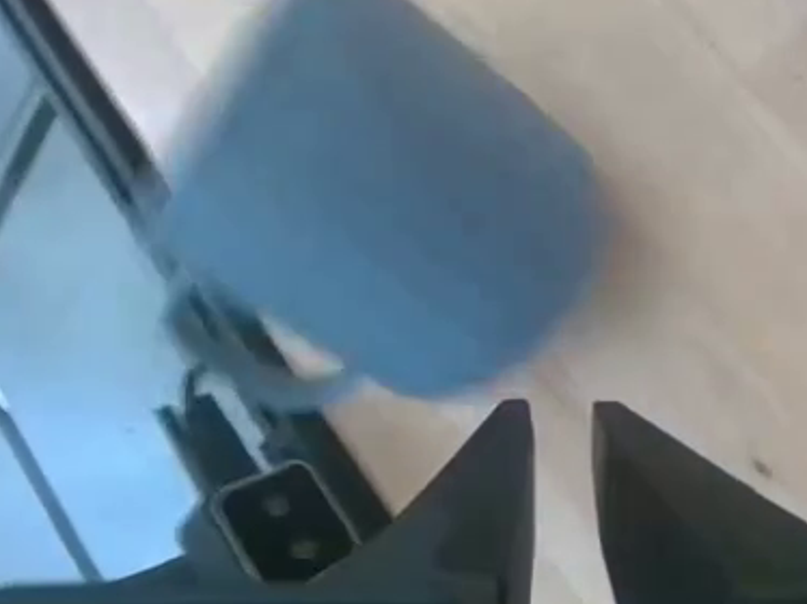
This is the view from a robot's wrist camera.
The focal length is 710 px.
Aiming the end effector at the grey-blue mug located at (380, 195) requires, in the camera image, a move up.
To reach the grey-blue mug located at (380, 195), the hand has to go left.
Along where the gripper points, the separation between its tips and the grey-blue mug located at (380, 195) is 5 cm.
